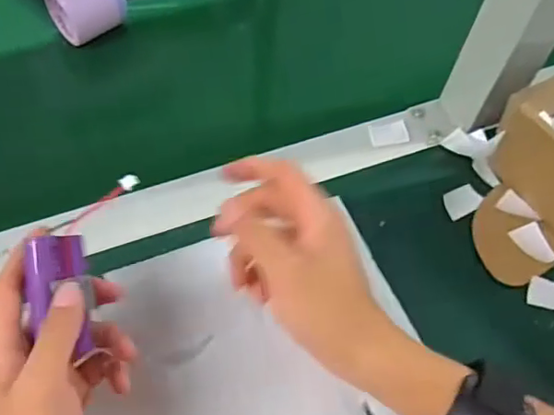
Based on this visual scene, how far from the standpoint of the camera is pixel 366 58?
90.1 cm

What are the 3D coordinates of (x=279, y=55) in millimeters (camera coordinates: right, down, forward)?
(1, -236, 880)

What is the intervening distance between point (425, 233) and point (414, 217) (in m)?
0.014

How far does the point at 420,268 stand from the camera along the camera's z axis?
0.404 metres

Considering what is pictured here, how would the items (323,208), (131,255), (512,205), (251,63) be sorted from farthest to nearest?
(251,63), (512,205), (131,255), (323,208)

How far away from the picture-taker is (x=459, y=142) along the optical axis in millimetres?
451

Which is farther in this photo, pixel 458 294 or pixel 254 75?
pixel 254 75

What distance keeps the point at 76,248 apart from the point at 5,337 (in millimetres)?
61

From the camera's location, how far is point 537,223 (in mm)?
409

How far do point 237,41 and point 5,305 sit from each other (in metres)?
0.661

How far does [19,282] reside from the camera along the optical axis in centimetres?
27.8

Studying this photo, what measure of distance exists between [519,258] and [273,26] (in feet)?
1.895

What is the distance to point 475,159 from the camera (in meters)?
0.445

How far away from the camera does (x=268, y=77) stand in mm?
892

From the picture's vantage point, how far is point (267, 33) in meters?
0.859

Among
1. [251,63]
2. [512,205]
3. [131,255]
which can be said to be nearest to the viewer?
[131,255]

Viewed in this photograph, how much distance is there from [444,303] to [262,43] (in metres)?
0.580

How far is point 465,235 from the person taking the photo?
1.349 feet

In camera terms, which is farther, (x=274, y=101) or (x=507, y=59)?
(x=274, y=101)

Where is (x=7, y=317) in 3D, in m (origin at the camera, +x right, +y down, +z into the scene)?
(-0.138, 0.056, 0.268)

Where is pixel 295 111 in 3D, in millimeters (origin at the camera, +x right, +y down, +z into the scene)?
(27, -156, 923)

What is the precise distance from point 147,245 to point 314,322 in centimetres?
14.6

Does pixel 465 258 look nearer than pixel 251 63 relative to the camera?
Yes
